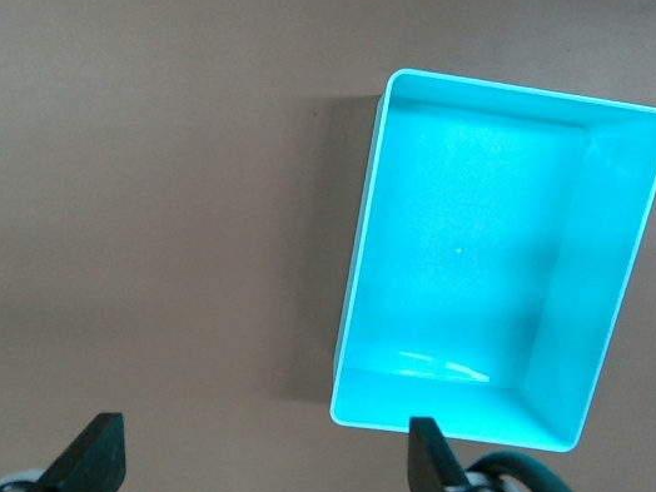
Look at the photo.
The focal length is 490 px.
> From this vantage point, how far off is the surface at column 425, row 478? Tell me briefly.
Approximately 12.8cm.
> Roughly how far is the surface at column 54, row 317 from the surface at column 368, row 357 in the actual scene? Answer in a sentence.
I'd say 35.5cm.
> What's farther from the viewpoint: the surface at column 368, row 357 or the surface at column 110, row 85? Answer in a sentence.
The surface at column 368, row 357 lies farther out.
> What's the length of the vector from the surface at column 425, row 478 to the surface at column 278, row 24? Tell me briefly.
About 44.9cm, straight-line.
> What's the camera depth reading for the surface at column 54, row 317? Tell me briefly.
Roughly 52.0cm from the viewpoint.
